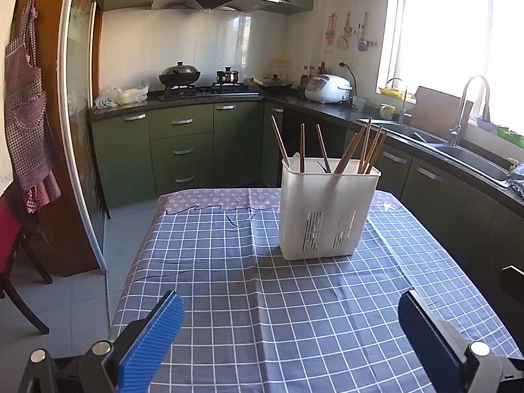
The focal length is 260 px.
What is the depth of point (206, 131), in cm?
170.3
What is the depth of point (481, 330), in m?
0.31
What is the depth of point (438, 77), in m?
1.25
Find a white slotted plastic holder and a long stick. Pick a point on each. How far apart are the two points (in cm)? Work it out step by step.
White slotted plastic holder: at (324, 209), depth ≈ 37.9 cm
Long stick: at (324, 153), depth ≈ 39.1 cm
Offset across the image ≈ 8.7 cm
Depth offset = 39.1 − 37.9 = 1.2 cm
Distance = √(offset across the image² + depth offset²) = √(8.7² + 1.2²) = 8.8 cm
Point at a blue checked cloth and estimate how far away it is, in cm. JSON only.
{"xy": [291, 373], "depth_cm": 26.0}
